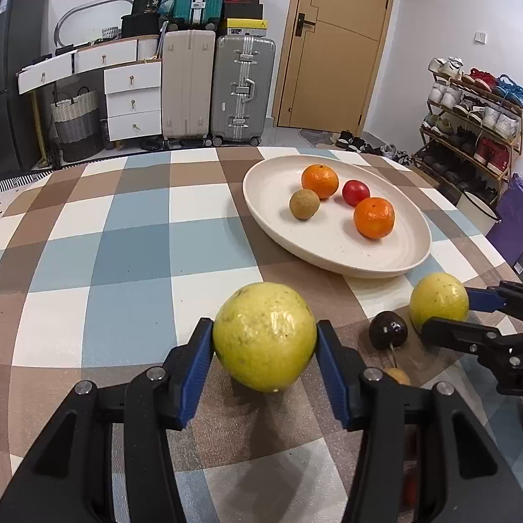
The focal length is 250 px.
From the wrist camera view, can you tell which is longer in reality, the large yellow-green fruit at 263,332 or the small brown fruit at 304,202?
The large yellow-green fruit
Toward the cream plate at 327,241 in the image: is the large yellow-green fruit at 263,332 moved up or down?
Up
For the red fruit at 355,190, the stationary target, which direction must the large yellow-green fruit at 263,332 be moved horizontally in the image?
Right
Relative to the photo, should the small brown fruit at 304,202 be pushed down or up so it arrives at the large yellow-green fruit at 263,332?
Down
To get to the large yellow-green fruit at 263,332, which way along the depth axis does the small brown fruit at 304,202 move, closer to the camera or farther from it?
Closer
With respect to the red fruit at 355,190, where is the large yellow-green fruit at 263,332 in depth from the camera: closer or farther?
Closer
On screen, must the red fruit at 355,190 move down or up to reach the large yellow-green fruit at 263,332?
Down
